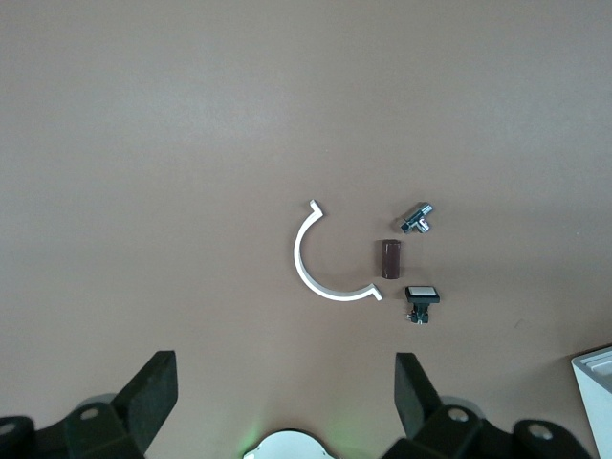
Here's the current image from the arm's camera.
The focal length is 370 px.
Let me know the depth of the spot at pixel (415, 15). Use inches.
21.3
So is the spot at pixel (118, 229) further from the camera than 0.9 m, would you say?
nope
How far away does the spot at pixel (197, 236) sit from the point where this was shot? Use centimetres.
63.2
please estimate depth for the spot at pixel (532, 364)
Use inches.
25.5
